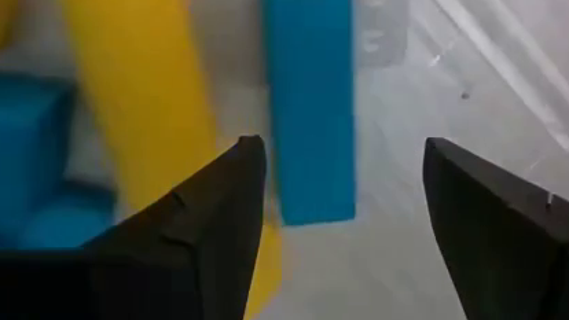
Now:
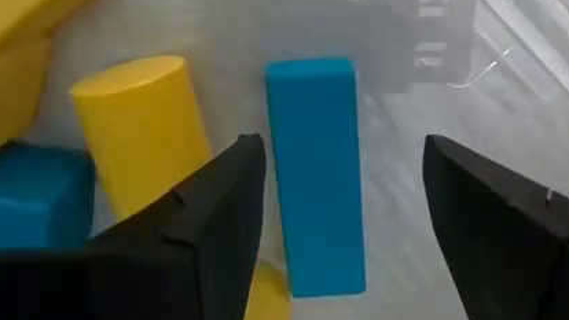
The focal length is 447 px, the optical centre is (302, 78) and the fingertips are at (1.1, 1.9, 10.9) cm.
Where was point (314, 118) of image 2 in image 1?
[311, 39]
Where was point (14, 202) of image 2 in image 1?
out of view
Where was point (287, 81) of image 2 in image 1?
out of view
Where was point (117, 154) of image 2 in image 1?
[106, 65]
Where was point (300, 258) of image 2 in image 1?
[293, 187]
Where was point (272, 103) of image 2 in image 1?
[270, 19]
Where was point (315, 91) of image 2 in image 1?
[313, 9]
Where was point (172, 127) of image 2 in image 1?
[166, 37]
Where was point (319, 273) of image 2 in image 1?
[311, 202]
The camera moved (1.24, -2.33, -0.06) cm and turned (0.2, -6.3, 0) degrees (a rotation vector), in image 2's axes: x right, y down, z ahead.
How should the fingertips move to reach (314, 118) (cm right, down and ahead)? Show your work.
In image 1: (311, 39)
Lens distortion: small
Without the rotation = (311, 39) rotated by (-0.2, 6.3, 0) degrees = (360, 40)
Parallax in y = 40 - 118 = -78 px
Pixels from centre = 40 - 78 = -38 px
Depth = (focal length * move down - pixels from centre * move ahead) / parallax = (447 * (-2.33) - (-38) * (-0.06)) / (-78) = (-1041.51 - 2.28) / (-78) = -1043.79 / (-78) = 13.4 cm
Right of the camera = (x - centre x) * depth / focal length = (314 - 302) * 13.4 / 447 = 0.4 cm
Down from the camera = (y - centre y) * depth / focal length = (118 - 78) * 13.4 / 447 = 1.2 cm
Offset = (right, down, depth) - fingertips = (0.4, 1.2, 13.4) - (1.1, 1.9, 10.9) = (-0.7, -0.7, 2.5) cm
Between the fingers? no
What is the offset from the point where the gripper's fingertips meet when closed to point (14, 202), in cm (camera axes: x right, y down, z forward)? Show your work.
In image 1: out of view, so can't triangulate
Depth ~ 11.8 cm
Right of the camera = (x - centre x) * depth / focal length = (14 - 302) * 11.8 / 447 = -7.6 cm
Down from the camera = (y - centre y) * depth / focal length = (202 - 78) * 11.8 / 447 = 3.3 cm
Offset = (right, down, depth) - fingertips = (-7.6, 3.3, 11.8) - (1.1, 1.9, 10.9) = (-8.7, 1.4, 0.9) cm
Between the fingers? no
